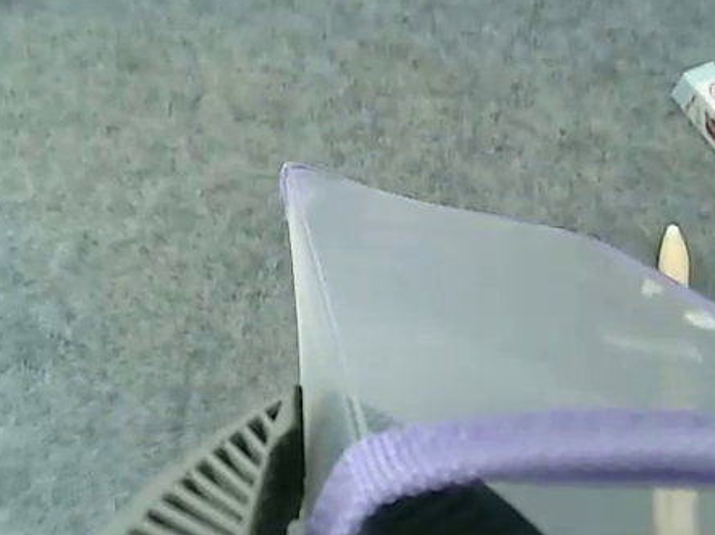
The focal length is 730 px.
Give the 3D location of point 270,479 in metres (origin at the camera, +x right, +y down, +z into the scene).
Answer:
(-0.013, 0.031, 0.106)

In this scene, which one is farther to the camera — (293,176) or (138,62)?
(138,62)

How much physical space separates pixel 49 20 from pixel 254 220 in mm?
155

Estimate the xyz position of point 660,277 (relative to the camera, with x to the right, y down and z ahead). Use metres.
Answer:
(0.120, 0.004, 0.288)

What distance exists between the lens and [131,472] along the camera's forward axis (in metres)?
0.262

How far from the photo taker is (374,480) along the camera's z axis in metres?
0.096

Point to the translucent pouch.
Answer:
[497,315]

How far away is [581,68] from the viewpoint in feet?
1.129

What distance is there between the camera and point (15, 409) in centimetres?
27.3

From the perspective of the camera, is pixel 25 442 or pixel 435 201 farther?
pixel 435 201

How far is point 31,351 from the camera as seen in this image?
0.284m

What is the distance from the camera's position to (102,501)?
25.8 cm

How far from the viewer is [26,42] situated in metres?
0.355

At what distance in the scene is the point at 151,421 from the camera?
0.271m

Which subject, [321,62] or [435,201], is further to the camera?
[321,62]

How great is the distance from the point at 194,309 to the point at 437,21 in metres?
0.184

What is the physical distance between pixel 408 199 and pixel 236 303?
85mm

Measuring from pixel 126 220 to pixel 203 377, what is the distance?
7.9cm
